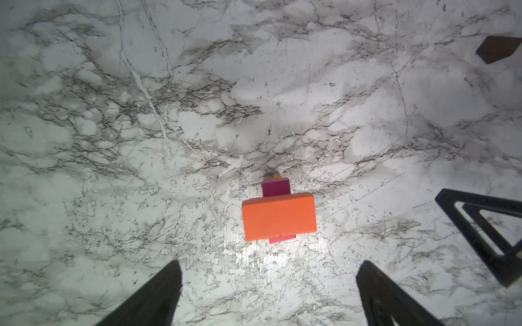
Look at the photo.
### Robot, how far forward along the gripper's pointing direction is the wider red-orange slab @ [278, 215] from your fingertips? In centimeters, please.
about 5.6cm

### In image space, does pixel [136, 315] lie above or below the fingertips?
below

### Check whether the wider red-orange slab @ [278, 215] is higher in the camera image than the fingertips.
yes

